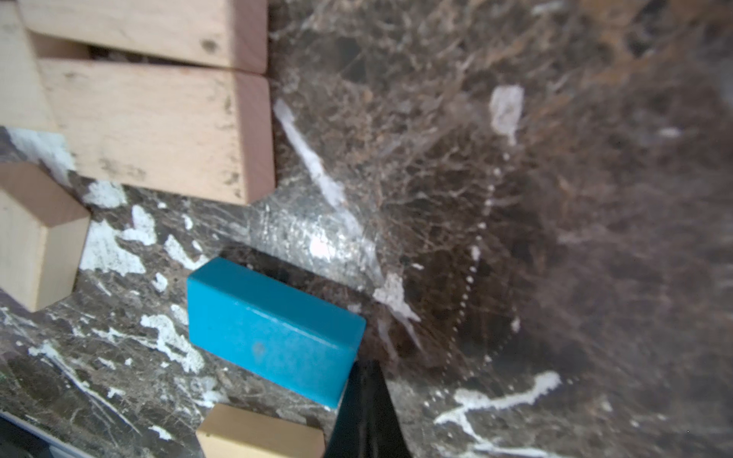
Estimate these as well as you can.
**Which one is more distant from the lens: point (450, 346) or point (102, 239)?
Options: point (102, 239) | point (450, 346)**
point (102, 239)

**From where this photo was taken, how far away is point (620, 241)?
Options: 2.5 inches | 1.7 inches | 0.7 inches | 1.1 inches**
2.5 inches

**What's the camera's distance to point (217, 239)?
Options: 10.2 inches | 2.3 inches | 3.7 inches | 6.2 inches**
3.7 inches

**Check whether point (285, 129) lies at a greater depth than point (404, 404).
Options: Yes | No**
No

